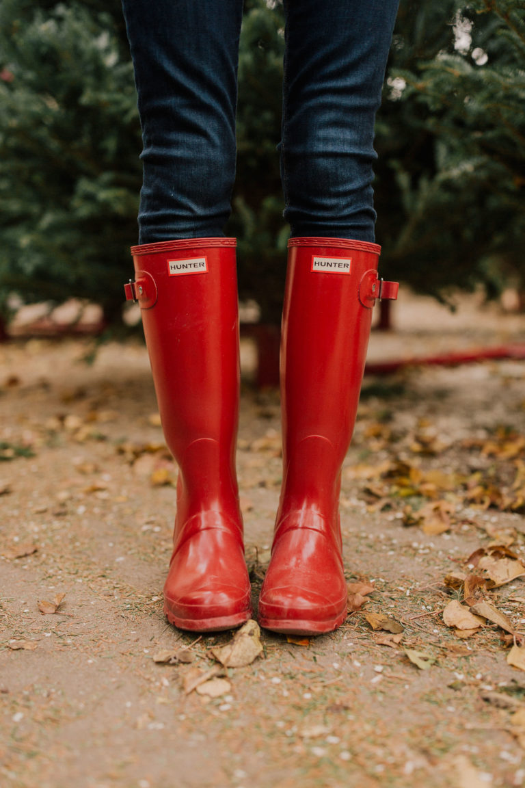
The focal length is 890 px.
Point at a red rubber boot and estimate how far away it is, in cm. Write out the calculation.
Position in the image: (318, 427)
Opposite edges: (297, 632), (334, 238)
Size in pixels = √((334 - 297)² + (632 - 238)²) = 396 px
Actual size ≈ 44.6 cm
Depth = focal length · actual size / size in pixels = 890 · 44.6 / 396 = 100.2 cm
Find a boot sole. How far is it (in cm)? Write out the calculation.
Position in the image: (301, 626)
Opposite edges: (261, 626), (342, 623)
Size in pixels = √((342 - 261)² + (626 - 623)²) = 81 px
Actual size ≈ 8.3 cm
Depth = focal length · actual size / size in pixels = 890 · 8.3 / 81 = 91.2 cm
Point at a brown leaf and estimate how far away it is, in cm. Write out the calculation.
Position in the image: (240, 647)
Opposite edges: (221, 663), (260, 631)
Size in pixels = √((260 - 221)² + (663 - 631)²) = 50 px
Actual size ≈ 5.2 cm
Depth = focal length · actual size / size in pixels = 890 · 5.2 / 50 = 92.6 cm
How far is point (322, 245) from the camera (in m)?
0.979
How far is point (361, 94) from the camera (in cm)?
95.4
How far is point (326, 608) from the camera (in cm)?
92.7
